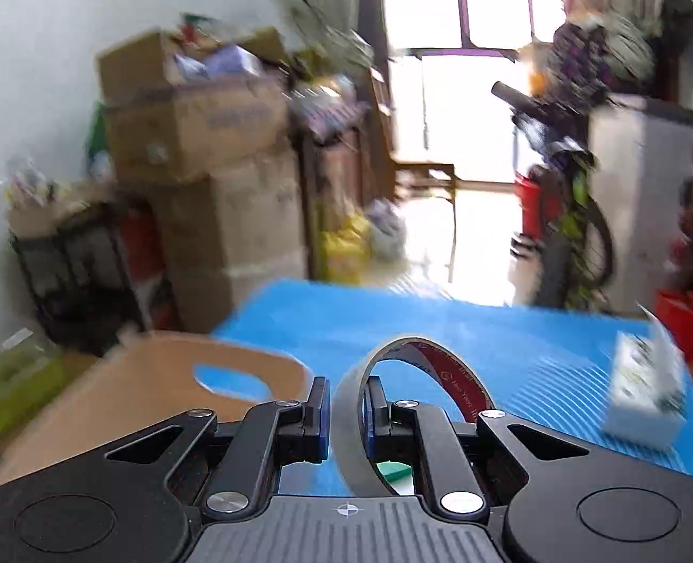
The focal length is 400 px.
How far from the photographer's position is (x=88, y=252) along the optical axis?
101.2cm

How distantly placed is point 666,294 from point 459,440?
1197 mm

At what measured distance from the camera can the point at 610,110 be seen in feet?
4.14

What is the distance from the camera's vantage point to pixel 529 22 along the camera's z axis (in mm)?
2244

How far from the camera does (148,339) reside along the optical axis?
339mm

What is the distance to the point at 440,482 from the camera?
62 mm

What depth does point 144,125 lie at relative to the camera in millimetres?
758

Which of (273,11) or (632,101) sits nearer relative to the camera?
(632,101)

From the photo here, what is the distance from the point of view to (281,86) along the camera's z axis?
3.460ft

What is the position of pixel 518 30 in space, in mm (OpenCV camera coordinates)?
(1270, -1893, 2314)

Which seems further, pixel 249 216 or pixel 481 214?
pixel 481 214

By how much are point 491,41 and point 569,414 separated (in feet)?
9.71

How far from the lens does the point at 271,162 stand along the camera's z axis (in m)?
1.08

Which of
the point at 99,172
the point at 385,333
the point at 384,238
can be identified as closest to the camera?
the point at 385,333

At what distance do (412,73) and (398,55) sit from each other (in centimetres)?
50.4

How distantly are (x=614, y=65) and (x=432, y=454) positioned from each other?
1948 mm

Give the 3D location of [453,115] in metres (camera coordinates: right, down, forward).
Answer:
(0.821, -1.282, 2.780)

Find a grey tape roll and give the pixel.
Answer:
(424,380)
